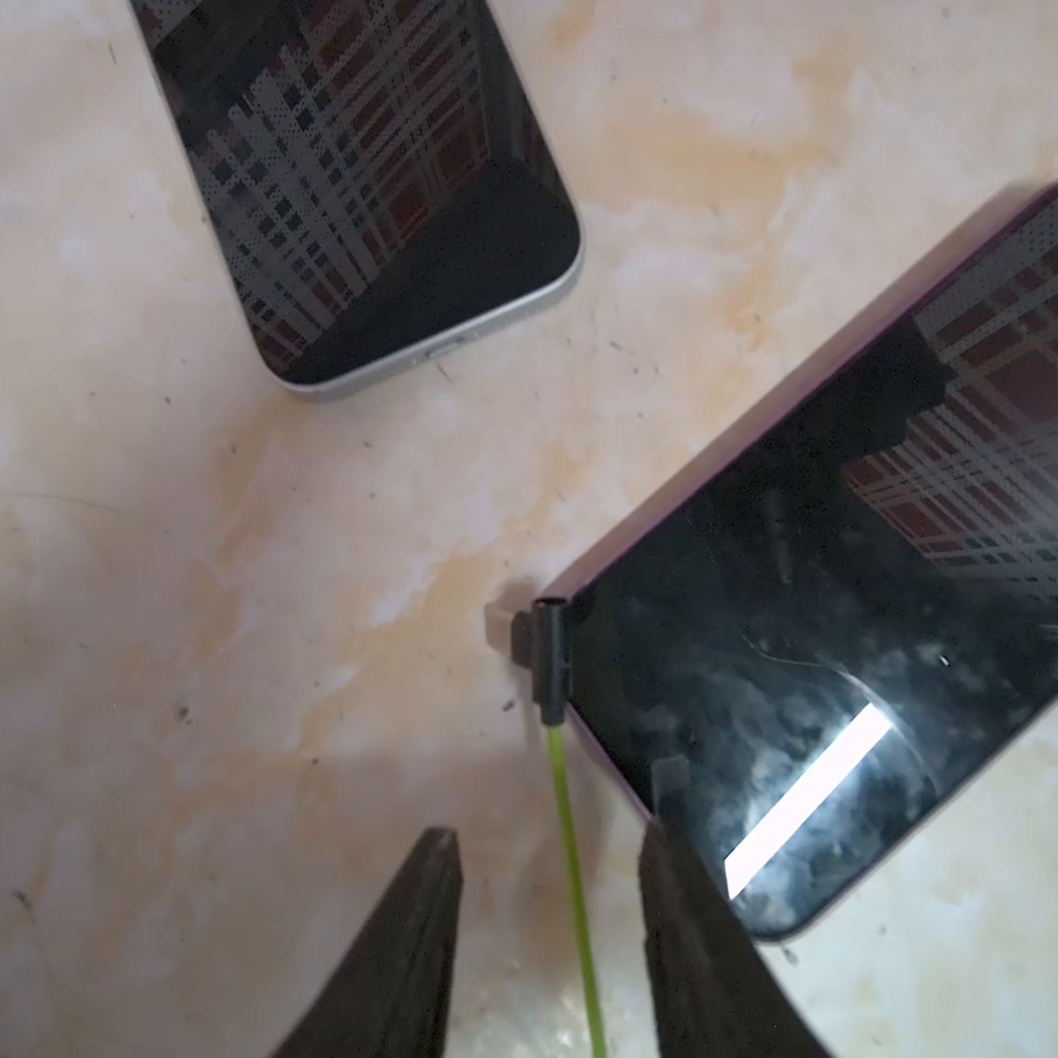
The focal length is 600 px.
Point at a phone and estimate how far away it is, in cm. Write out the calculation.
Position in the image: (388, 204)
Edges: (206, 209), (522, 92)
Size in pixels = sqrt((522 - 206)^2 + (209 - 92)^2) = 337 px
Physical size ≈ 7.0 cm
Distance from the camera = focal length * physical size / size in pixels = 600 * 7.0 / 337 = 12.5 cm
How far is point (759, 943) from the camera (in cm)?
11.1
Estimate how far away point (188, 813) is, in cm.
11.7
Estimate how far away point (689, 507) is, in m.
0.117
